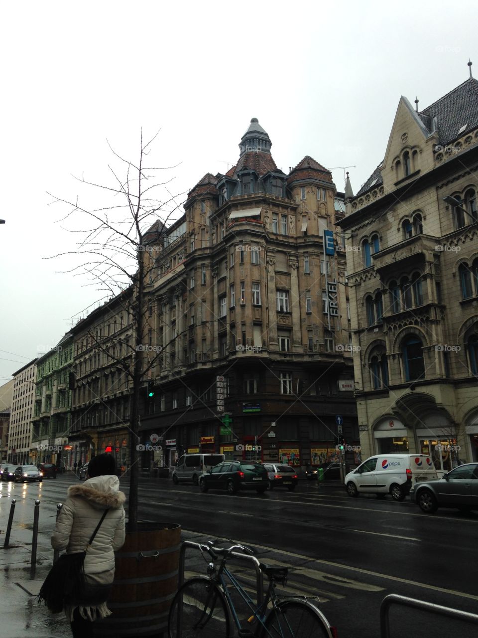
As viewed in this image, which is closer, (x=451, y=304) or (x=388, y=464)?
(x=388, y=464)

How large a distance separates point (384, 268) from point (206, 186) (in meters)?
24.1

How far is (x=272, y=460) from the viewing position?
41000mm

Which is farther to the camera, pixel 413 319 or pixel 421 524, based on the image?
pixel 413 319

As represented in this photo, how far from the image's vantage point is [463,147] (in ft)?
93.8

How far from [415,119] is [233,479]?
23045 mm

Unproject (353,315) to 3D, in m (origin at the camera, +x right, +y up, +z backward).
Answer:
(7.29, 0.24, -35.16)

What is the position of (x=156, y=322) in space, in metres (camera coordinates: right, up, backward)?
(-8.56, -0.33, -56.88)

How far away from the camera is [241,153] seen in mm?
54656

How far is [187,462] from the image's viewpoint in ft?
120

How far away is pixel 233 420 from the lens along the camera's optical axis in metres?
42.0

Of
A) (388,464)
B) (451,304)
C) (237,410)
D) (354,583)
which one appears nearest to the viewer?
(354,583)

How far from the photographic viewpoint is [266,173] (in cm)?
4922

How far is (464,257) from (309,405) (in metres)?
19.6

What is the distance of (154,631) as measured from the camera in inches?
209

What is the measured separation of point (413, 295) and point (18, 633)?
27654 millimetres

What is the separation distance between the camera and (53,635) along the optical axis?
5648mm

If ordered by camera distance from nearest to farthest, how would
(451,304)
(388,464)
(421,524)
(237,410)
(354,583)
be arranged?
(354,583) → (421,524) → (388,464) → (451,304) → (237,410)

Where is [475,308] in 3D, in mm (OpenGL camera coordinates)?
(11717, 506, -27328)

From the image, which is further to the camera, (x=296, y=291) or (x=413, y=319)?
(x=296, y=291)

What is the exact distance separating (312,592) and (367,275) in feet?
93.1

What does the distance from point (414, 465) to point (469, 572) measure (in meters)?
13.8

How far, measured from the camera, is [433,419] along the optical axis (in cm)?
2906
